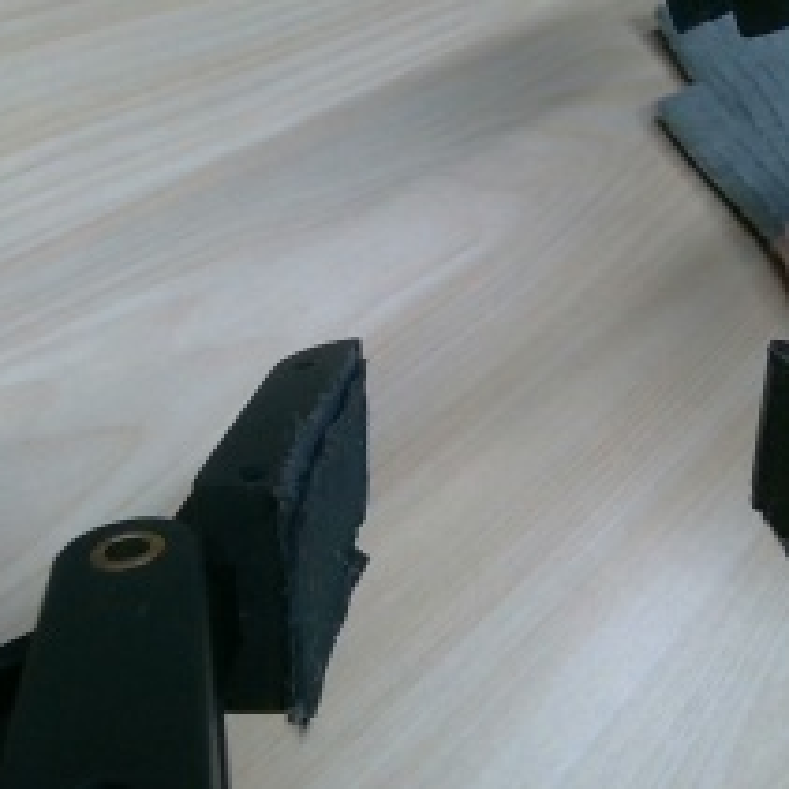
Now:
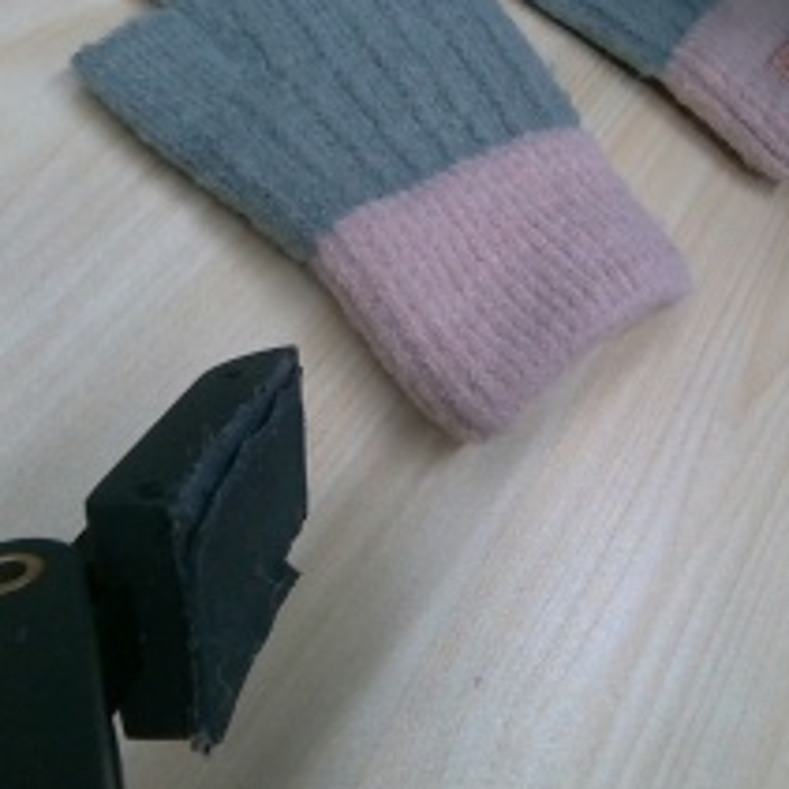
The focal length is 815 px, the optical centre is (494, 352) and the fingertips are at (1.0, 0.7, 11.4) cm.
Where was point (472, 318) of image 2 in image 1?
out of view
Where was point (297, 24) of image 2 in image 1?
[767, 104]
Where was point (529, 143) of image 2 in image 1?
out of view
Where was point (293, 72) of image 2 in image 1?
[766, 132]
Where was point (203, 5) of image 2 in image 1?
[718, 85]
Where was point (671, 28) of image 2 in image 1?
out of view
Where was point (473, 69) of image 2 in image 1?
out of view
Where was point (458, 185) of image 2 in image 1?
out of view
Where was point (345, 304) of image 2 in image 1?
out of view
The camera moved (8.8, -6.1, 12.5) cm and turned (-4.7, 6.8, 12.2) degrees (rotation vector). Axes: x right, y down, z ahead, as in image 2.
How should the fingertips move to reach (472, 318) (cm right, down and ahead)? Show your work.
Same point in image 1: out of view, so can't triangulate
Depth by eye ≈ 16.1 cm
Right of the camera = (x − centre x) × depth / focal length = (472 − 494) × 16.1 / 815 = -0.4 cm
Down from the camera = (y − centre y) × depth / focal length = (318 − 352) × 16.1 / 815 = -0.7 cm
From the fingertips = (right, down, depth) − fingertips = (-0.4, -0.7, 16.1) − (1.0, 0.7, 11.4) = (-1.4, -1.4, 4.7) cm
Would the fingertips close on that exact spot? no
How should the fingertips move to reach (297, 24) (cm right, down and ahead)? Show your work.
Same point in image 1: (767, 104)
Lens distortion: small
With the camera's turn undone = (767, 104) rotated by (4.7, -6.8, -12.2) degrees = (605, -5)
Disparity in x = 605 − 297 = 308 px
Pixels from centre = 605 − 494 = 111 px
Depth = (focal length × move right − pixels from centre × move ahead) / disparity = (815 × 8.8 − 111 × 12.5) / 308 = (7172 − 1387.5) / 308 = 5784.5 / 308 = 18.8 cm
Right of the camera = (x − centre x) × depth / focal length = (297 − 494) × 18.8 / 815 = -4.5 cm
Down from the camera = (y − centre y) × depth / focal length = (24 − 352) × 18.8 / 815 = -7.6 cm
From the fingertips = (right, down, depth) − fingertips = (-4.5, -7.6, 18.8) − (1.0, 0.7, 11.4) = (-5.5, -8.3, 7.4) cm
Would the fingertips close on that exact spot? no
